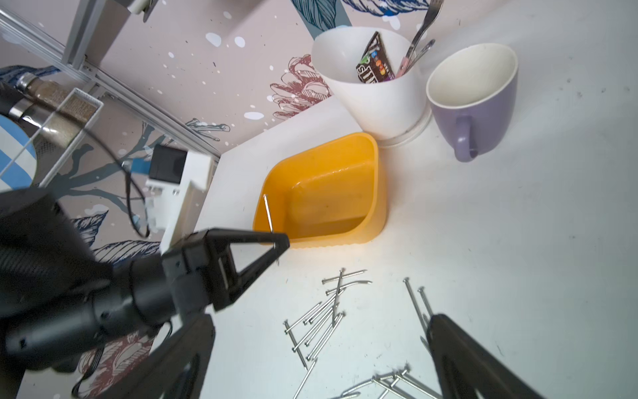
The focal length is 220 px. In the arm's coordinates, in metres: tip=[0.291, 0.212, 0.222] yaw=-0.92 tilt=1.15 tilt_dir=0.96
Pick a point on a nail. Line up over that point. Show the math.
Nail: pixel (315, 306)
Where the gripper would land: (431, 346)
Offset right in the picture: about -0.153 m
Offset up in the picture: about 0.050 m
Picture right, in the arm's axes = (cos(yaw), sin(yaw)) = (cos(-0.92), sin(-0.92)) = (0.606, -0.796)
Picture up, in the arm's axes = (-sin(yaw), cos(yaw)) = (0.796, 0.606)
Move = offset right * picture right + offset up * picture up = -0.153 * (0.606, -0.796) + 0.050 * (0.796, 0.606) = (-0.053, 0.152) m
Target = tip + move = (0.291, 0.212) + (-0.053, 0.152) = (0.238, 0.364) m
Length of the move = sqrt((-0.053)^2 + 0.152^2) = 0.161 m
Lined up before the move (within 0.02 m)? 0.161 >= 0.02, so no
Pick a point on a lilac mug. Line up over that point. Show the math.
Lilac mug: pixel (470, 89)
Where the gripper would land: (431, 346)
Offset right in the picture: about 0.125 m
Offset up in the picture: about 0.254 m
Picture right, in the arm's axes = (cos(yaw), sin(yaw)) = (cos(-0.92), sin(-0.92)) = (0.606, -0.796)
Picture up, in the arm's axes = (-sin(yaw), cos(yaw)) = (0.796, 0.606)
Move = offset right * picture right + offset up * picture up = 0.125 * (0.606, -0.796) + 0.254 * (0.796, 0.606) = (0.278, 0.054) m
Target = tip + move = (0.291, 0.212) + (0.278, 0.054) = (0.569, 0.266) m
Length of the move = sqrt(0.278^2 + 0.054^2) = 0.283 m
Lined up before the move (within 0.02 m)? 0.283 >= 0.02, so no
